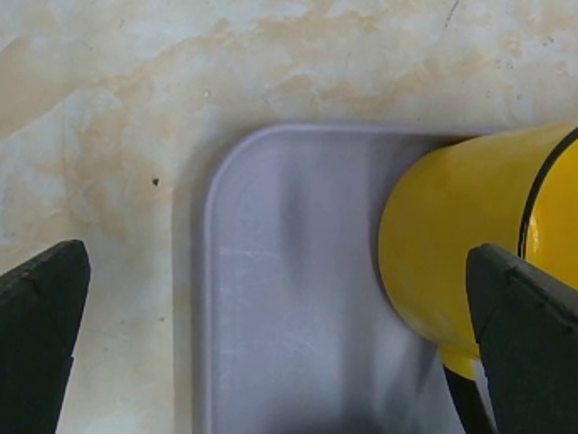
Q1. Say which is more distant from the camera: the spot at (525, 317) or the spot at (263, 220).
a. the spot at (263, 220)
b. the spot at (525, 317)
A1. a.

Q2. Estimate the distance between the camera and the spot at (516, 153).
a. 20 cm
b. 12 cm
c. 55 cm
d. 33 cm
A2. a.

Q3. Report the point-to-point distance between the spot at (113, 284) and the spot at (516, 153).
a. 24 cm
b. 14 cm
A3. b.

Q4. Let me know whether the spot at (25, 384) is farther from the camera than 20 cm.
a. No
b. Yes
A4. a.

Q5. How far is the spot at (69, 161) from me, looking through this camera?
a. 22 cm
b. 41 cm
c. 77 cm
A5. a.

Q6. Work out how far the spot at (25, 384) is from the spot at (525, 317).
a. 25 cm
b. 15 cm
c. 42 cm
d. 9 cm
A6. d.

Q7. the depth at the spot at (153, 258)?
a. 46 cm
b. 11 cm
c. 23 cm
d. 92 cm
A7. c.

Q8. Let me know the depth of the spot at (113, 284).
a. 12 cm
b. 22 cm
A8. b.

